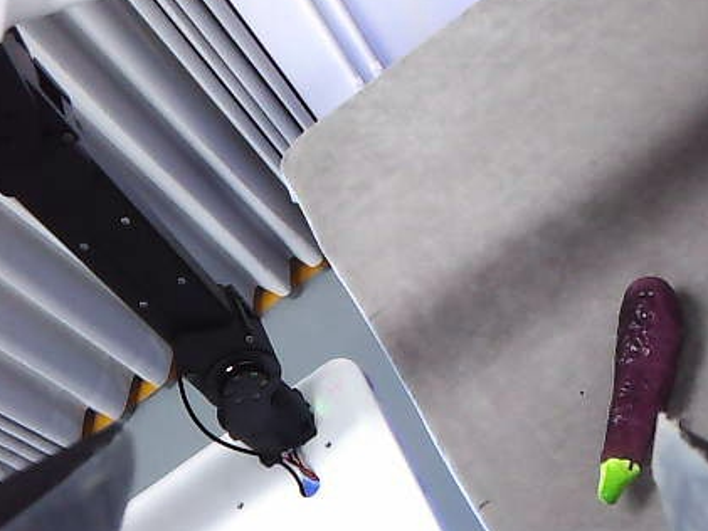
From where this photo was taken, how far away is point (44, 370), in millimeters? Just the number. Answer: 1835
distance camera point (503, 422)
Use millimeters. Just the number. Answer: 568
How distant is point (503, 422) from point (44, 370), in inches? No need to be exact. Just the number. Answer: 60
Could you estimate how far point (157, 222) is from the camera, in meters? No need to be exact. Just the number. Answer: 0.51
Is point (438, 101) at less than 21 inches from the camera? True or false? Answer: false
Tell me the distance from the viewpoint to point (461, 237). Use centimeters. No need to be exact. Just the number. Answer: 70
